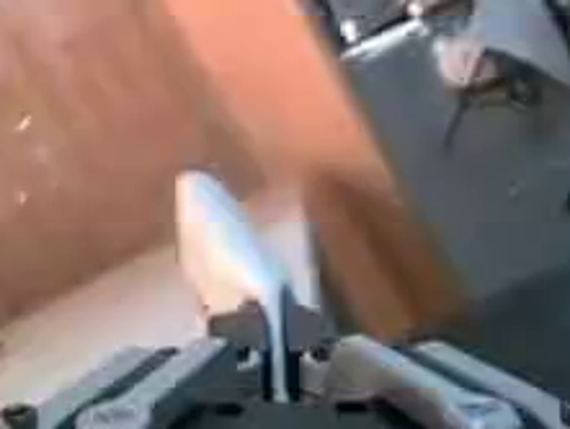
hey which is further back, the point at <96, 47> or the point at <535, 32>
point at <535, 32>
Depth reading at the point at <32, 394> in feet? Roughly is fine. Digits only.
3
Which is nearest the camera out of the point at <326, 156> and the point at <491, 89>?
point at <326, 156>
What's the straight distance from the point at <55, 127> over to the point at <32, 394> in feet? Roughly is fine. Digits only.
2
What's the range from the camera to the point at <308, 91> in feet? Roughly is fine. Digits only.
4
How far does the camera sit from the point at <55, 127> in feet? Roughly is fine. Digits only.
5
